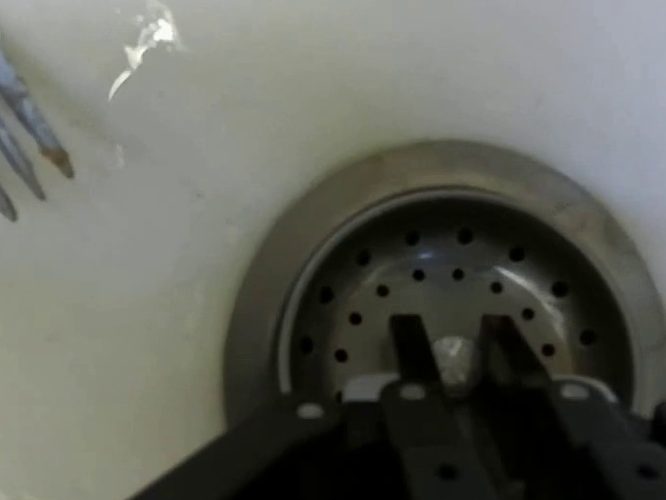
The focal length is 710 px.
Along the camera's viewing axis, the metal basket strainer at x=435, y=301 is 17.1 cm out.
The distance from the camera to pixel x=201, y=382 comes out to 15.3 cm.
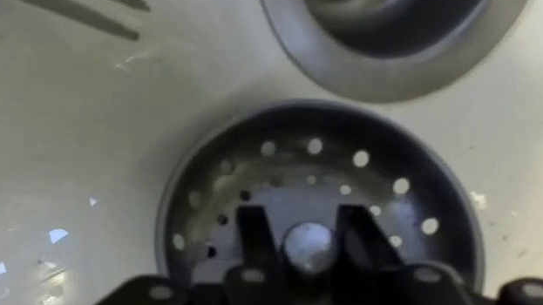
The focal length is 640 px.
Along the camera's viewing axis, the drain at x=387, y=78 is 21.0 cm out.
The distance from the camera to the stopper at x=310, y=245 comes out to 16.7 cm.
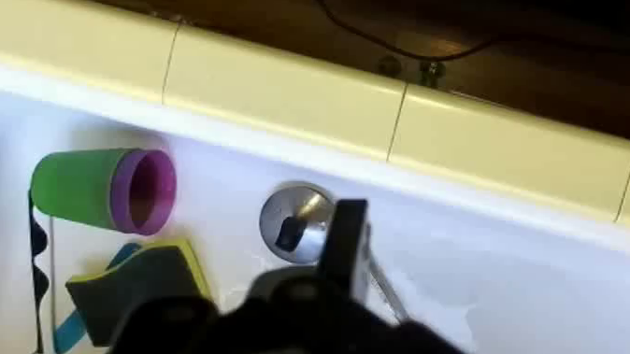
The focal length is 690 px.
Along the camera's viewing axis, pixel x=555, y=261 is 61.2 cm out.
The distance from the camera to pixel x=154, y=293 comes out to 68.8 cm.
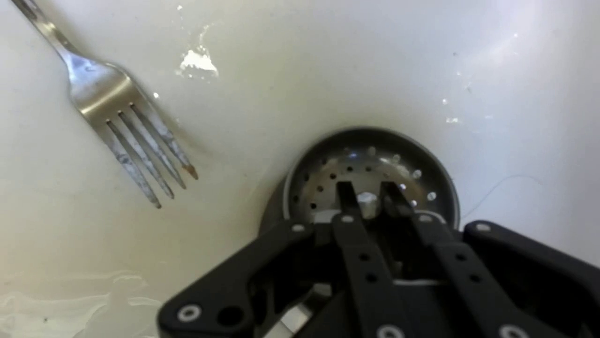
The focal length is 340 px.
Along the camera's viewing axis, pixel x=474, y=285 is 8.6 cm out.
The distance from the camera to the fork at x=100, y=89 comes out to 15.6 cm.
